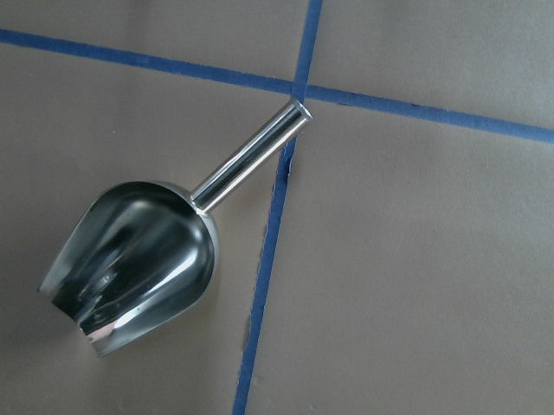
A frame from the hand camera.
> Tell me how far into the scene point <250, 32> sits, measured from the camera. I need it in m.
0.300
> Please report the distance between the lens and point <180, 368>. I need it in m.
0.318
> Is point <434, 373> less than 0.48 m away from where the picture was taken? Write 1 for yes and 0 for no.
1
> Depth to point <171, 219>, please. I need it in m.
0.280
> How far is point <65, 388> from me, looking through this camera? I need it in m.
0.320
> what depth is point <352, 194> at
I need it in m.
0.307
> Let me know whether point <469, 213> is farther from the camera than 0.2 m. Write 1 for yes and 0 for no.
1
